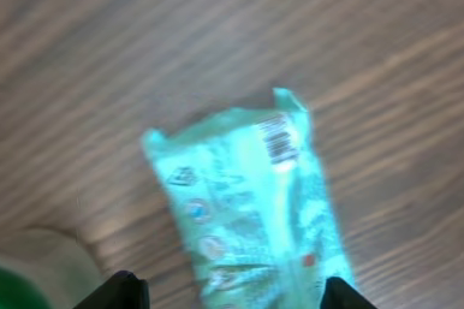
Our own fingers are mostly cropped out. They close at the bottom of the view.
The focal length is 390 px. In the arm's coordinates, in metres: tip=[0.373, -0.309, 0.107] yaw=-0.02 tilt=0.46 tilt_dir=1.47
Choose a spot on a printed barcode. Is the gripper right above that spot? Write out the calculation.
Printed barcode: at (275, 129)
Where the gripper would land: (221, 227)
Gap right in the image ~ 0.025 m
Gap up in the image ~ 0.047 m
Image right, in the arm's axes = (cos(yaw), sin(yaw)) = (cos(-0.02), sin(-0.02)) = (1.000, -0.020)
Image up, in the arm's axes = (-sin(yaw), cos(yaw)) = (0.020, 1.000)
Move = gap right * image right + gap up * image up = 0.025 * (1.000, -0.020) + 0.047 * (0.020, 1.000) = (0.026, 0.046) m
Goal = tip + move = (0.373, -0.309) + (0.026, 0.046) = (0.399, -0.263) m
Length of the move = sqrt(0.026**2 + 0.046**2) = 0.053 m
Lined up (within 0.02 m)? 0.053 >= 0.02, so no
